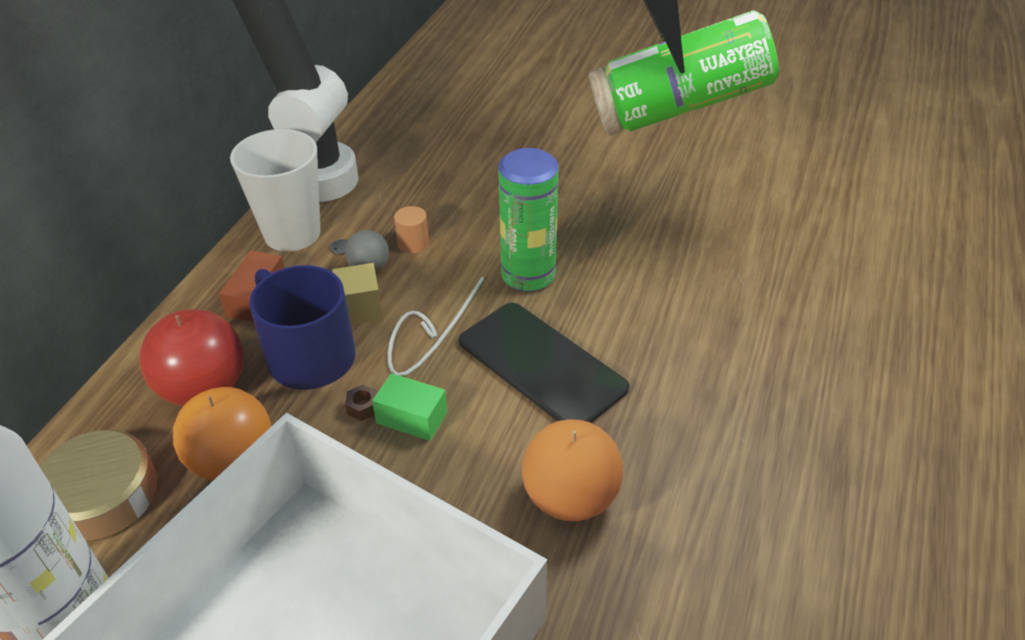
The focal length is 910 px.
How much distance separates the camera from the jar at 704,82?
0.764 m

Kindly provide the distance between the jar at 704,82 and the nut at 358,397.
0.396 m

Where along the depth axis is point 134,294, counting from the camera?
1.309 m

